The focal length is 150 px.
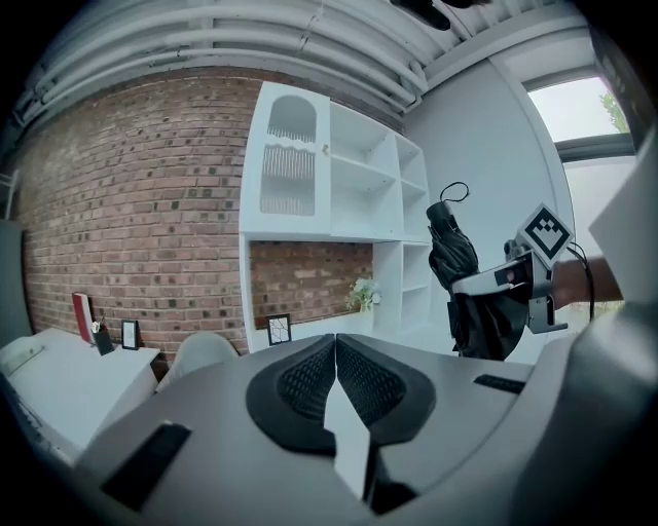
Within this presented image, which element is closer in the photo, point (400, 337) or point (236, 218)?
point (236, 218)

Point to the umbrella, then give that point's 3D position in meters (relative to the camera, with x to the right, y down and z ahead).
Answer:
[452,258], at (0.174, -0.005, 0.193)

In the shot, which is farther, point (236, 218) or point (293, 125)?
point (236, 218)

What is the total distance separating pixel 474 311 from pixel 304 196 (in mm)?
522

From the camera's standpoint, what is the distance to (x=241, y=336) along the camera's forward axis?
0.690m

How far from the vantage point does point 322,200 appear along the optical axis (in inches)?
20.48

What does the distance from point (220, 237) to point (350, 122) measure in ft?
2.857

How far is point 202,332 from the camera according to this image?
0.597 metres

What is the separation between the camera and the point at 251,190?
16.41 inches

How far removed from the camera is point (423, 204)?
88.1 cm

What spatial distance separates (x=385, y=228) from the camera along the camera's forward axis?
818 millimetres

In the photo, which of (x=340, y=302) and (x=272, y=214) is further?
(x=340, y=302)

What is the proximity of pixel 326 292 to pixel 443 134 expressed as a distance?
159.9 cm

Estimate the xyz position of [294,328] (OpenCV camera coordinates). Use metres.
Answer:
(-0.192, 0.340, 0.743)

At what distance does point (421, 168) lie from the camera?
33.80 inches

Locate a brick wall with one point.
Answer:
(135, 227)

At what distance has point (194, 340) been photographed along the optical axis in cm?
55.5

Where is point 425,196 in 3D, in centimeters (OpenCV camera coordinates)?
(58.9, -41.3, 86.4)

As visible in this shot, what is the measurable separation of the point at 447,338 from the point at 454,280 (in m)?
0.756
